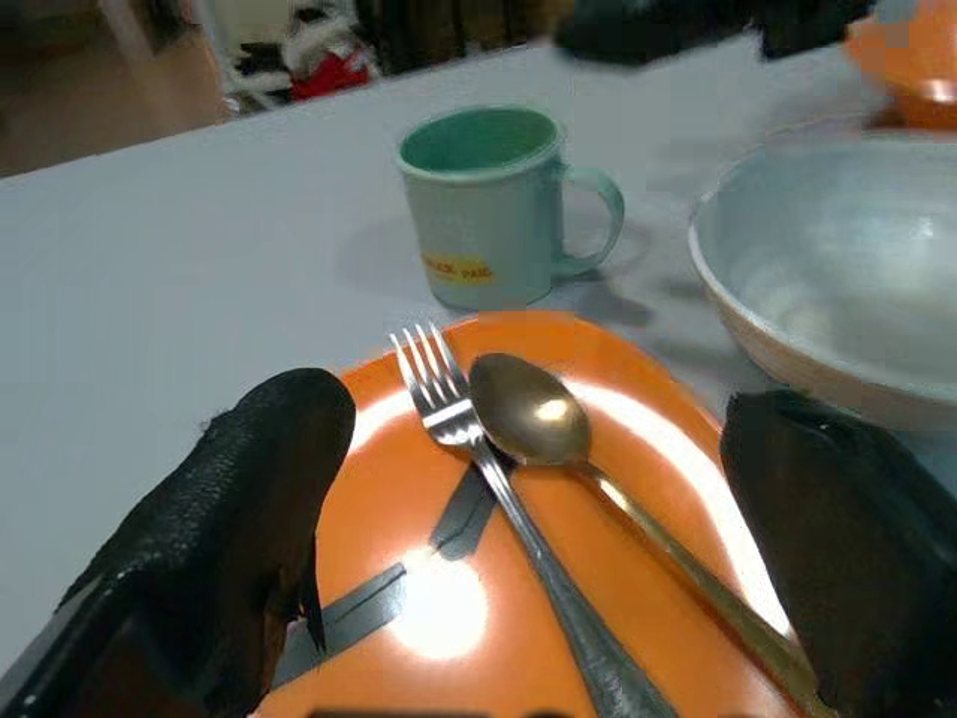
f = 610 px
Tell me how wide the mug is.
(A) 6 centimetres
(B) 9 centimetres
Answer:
B
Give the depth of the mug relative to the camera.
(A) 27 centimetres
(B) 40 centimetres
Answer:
A
